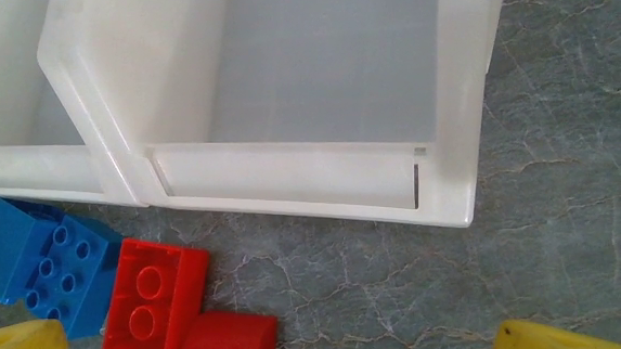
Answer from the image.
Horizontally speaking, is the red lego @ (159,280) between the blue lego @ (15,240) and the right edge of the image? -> Yes
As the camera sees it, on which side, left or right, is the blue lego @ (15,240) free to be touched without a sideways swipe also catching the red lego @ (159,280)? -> Left
